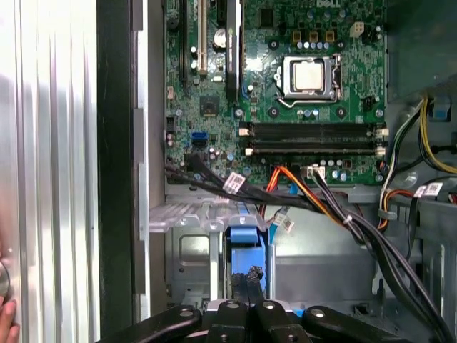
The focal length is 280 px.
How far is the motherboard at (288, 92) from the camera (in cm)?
31.3
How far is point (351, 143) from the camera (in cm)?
30.6
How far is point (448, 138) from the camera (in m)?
0.326
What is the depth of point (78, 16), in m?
0.329
